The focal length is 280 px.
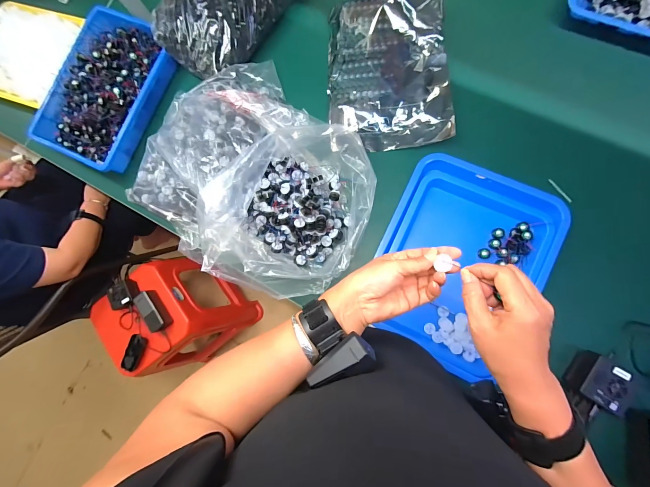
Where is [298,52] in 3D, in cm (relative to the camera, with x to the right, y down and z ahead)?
(-7.3, -52.3, 77.5)

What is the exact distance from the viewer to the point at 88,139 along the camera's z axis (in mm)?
716

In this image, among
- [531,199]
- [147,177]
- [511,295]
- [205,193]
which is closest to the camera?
[511,295]

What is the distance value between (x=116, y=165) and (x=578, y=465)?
94.0 centimetres

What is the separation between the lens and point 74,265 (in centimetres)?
85.4

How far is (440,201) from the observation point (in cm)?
60.0

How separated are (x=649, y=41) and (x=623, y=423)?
2.440ft

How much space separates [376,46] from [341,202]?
1.141 feet

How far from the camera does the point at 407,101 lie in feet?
2.011

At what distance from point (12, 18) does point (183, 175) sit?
0.829 m

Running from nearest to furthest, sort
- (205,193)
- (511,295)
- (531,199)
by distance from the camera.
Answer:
1. (511,295)
2. (205,193)
3. (531,199)

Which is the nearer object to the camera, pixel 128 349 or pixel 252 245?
pixel 252 245

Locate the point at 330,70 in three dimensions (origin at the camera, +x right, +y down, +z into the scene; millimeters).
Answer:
(14, -397, 649)

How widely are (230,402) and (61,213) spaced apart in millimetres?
1190

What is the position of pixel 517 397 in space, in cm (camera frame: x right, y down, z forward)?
(18.8, 15.0, 27.7)

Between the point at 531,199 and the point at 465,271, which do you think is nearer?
the point at 465,271

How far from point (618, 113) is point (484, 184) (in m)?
0.445

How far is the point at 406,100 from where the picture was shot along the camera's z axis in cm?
61.3

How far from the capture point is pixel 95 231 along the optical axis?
0.918 metres

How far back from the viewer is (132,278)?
3.188 feet

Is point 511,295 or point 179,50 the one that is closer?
point 511,295

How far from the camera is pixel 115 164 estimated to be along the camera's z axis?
68.4 centimetres

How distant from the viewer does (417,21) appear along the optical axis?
60.9cm
